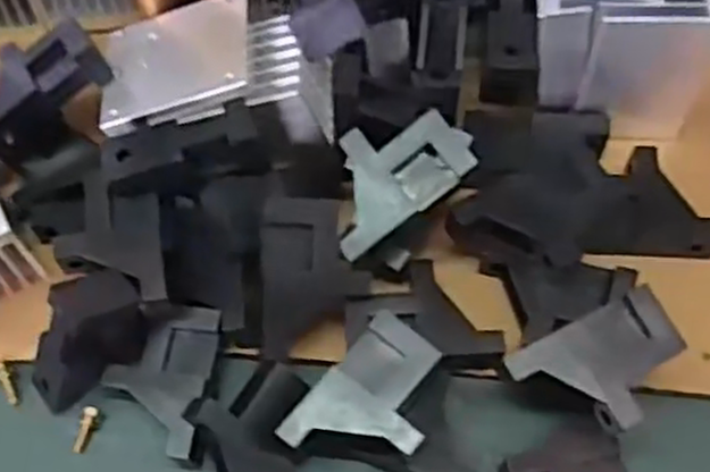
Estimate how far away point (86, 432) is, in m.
0.365
